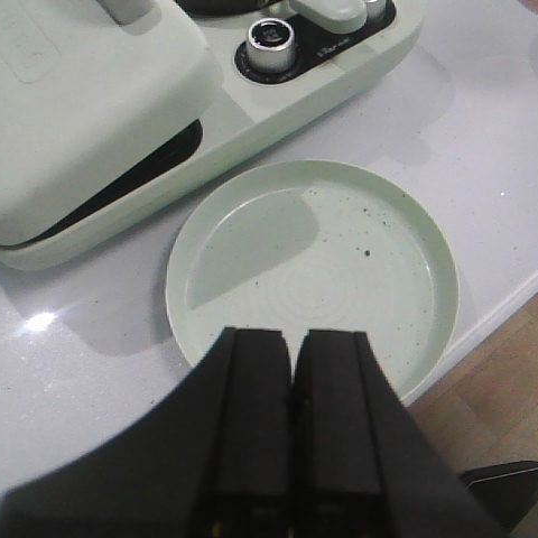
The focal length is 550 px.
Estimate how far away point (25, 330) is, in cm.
35.1
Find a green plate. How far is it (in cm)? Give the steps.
Location: (300, 246)
Edges: (173, 248), (457, 294)
Size in pixels = √((457 - 173)² + (294 - 248)²) = 288 px
Real size ≈ 18.4 cm
Depth = focal length · real size / size in pixels = 550 · 18.4 / 288 = 35.1 cm
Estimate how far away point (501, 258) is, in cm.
37.9
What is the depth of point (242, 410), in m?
0.085
